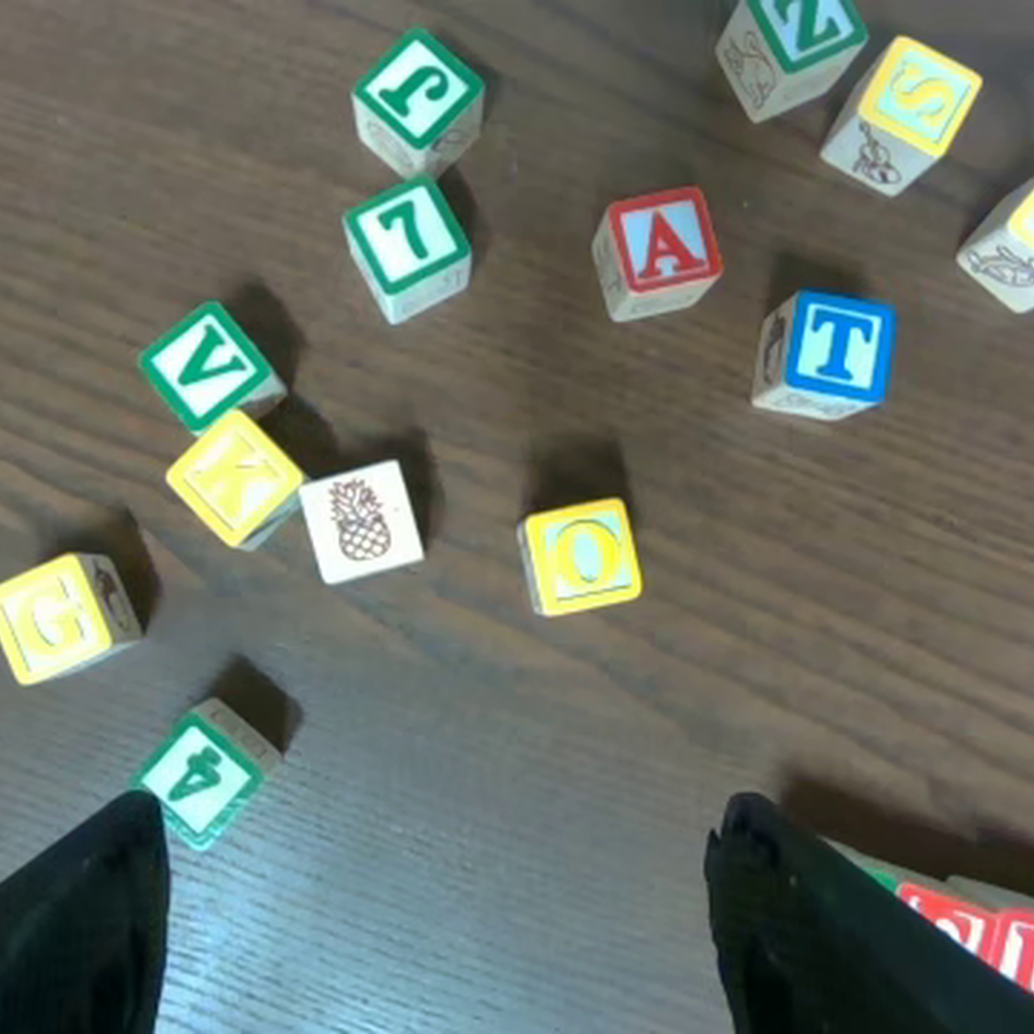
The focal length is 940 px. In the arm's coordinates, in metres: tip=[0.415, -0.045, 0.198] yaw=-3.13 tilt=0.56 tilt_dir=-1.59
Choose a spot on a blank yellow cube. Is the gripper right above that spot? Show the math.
Blank yellow cube: at (236, 478)
Going straight down, the gripper lands at: (413, 688)
Gap right in the image ≈ -0.053 m
Gap up in the image ≈ 0.063 m
Image right, in the arm's axes = (cos(yaw), sin(yaw)) = (cos(-3.13), sin(-3.13)) = (-1.000, -0.012)
Image up, in the arm's axes = (-sin(yaw), cos(yaw)) = (0.012, -1.000)
Move = gap right × image right + gap up × image up = -0.053 × (-1.000, -0.012) + 0.063 × (0.012, -1.000) = (0.054, -0.062) m
Target = tip + move = (0.415, -0.045) + (0.054, -0.062) = (0.469, -0.107) m
Length of the move = √(0.054² + (-0.062)²) = 0.082 m
Lined up (within 0.02 m)? 0.082 ≥ 0.02, so no
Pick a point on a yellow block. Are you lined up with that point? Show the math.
Yellow block: at (926, 87)
Going straight down, the gripper lands at: (413, 688)
Gap right in the image ≈ 0.153 m
Gap up in the image ≈ 0.186 m
Image right, in the arm's axes = (cos(yaw), sin(yaw)) = (cos(-3.13), sin(-3.13)) = (-1.000, -0.012)
Image up, in the arm's axes = (-sin(yaw), cos(yaw)) = (0.012, -1.000)
Move = gap right × image right + gap up × image up = 0.153 × (-1.000, -0.012) + 0.186 × (0.012, -1.000) = (-0.151, -0.188) m
Target = tip + move = (0.415, -0.045) + (-0.151, -0.188) = (0.264, -0.233) m
Length of the move = √((-0.151)² + (-0.188)²) = 0.241 m
Lined up (within 0.02 m)? 0.241 ≥ 0.02, so no
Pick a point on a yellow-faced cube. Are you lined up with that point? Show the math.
Yellow-faced cube: at (575, 541)
Going straight down, the gripper lands at: (413, 688)
Gap right in the image ≈ 0.047 m
Gap up in the image ≈ 0.045 m
Image right, in the arm's axes = (cos(yaw), sin(yaw)) = (cos(-3.13), sin(-3.13)) = (-1.000, -0.012)
Image up, in the arm's axes = (-sin(yaw), cos(yaw)) = (0.012, -1.000)
Move = gap right × image right + gap up × image up = 0.047 × (-1.000, -0.012) + 0.045 × (0.012, -1.000) = (-0.046, -0.046) m
Target = tip + move = (0.415, -0.045) + (-0.046, -0.046) = (0.369, -0.091) m
Length of the move = √((-0.046)² + (-0.046)²) = 0.065 m
Lined up (within 0.02 m)? 0.065 ≥ 0.02, so no
